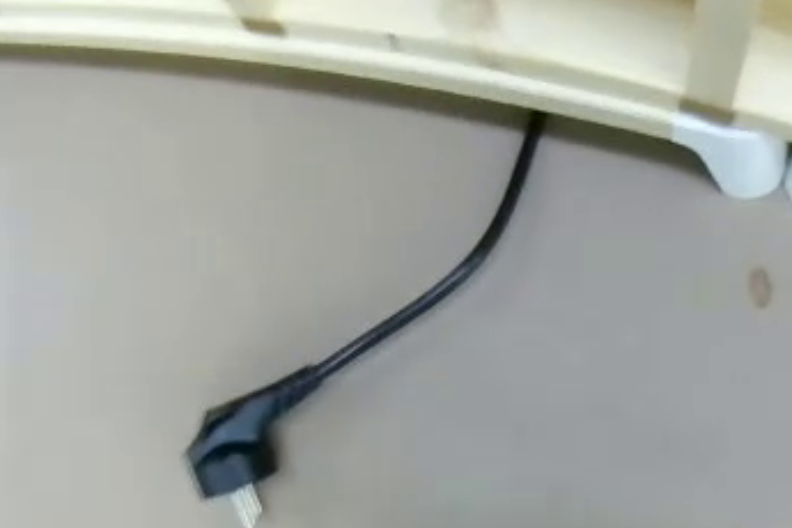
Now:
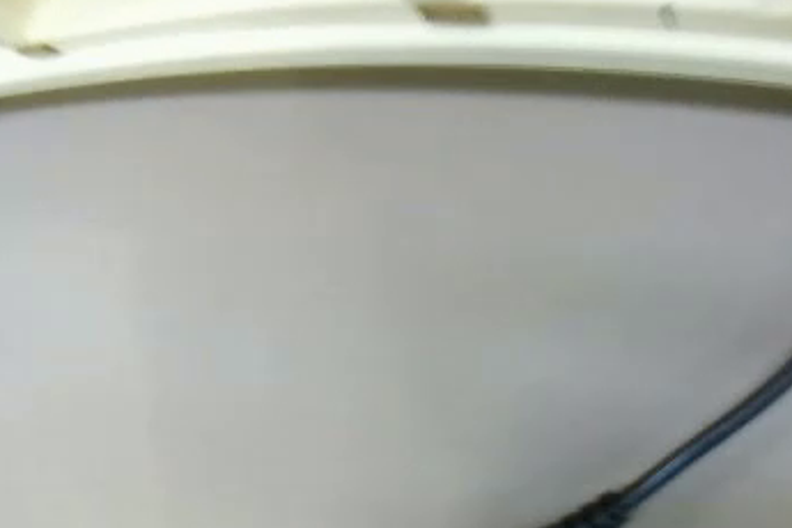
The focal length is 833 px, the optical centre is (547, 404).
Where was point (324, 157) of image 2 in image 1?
[166, 122]
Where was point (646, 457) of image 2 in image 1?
[349, 350]
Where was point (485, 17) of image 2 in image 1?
[283, 31]
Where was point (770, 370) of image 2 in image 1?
[442, 295]
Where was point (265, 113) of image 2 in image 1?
[130, 86]
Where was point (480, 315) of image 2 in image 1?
[252, 242]
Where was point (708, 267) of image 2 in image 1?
[411, 221]
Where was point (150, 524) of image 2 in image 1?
out of view
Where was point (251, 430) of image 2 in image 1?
[77, 315]
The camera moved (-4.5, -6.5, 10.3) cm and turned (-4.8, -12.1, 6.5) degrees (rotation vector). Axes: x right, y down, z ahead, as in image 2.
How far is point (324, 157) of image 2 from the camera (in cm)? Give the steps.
Match in image 1: (166, 122)
Lens distortion: too large to triangulate
Depth by eye: about 29.6 cm
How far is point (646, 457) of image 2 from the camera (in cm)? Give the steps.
Match in image 1: (349, 350)
Lens distortion: small
Corrected for the turn = (349, 350) rotated by (4.8, 12.1, -6.5) degrees = (519, 294)
Shift in y = 294 - 457 = -163 px
Pixels from centre = 294 - 404 = -110 px
Depth = (focal length * move down - pixels from centre * move ahead) / shift = (833 * (-6.5) - (-110) * 10.3) / (-163) = (-5414.5 - (-1133)) / (-163) = -4281.5 / (-163) = 26.3 cm
